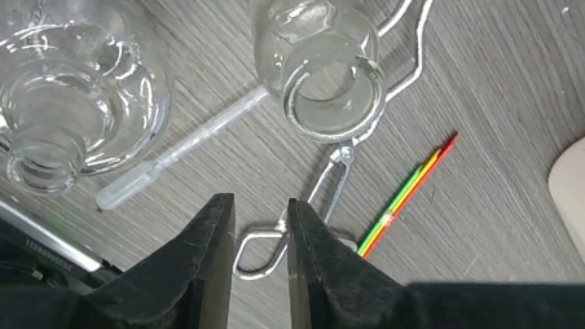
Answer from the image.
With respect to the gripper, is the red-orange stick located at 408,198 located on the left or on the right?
right
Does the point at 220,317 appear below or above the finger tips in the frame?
below
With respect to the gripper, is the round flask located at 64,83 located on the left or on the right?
left
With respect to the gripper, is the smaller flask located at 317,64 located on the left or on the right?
right
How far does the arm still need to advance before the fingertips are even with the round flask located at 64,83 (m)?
0.042
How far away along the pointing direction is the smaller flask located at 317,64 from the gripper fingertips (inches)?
1.5
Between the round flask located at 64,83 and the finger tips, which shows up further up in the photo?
the round flask located at 64,83
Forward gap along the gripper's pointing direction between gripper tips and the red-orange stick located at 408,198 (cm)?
8.5
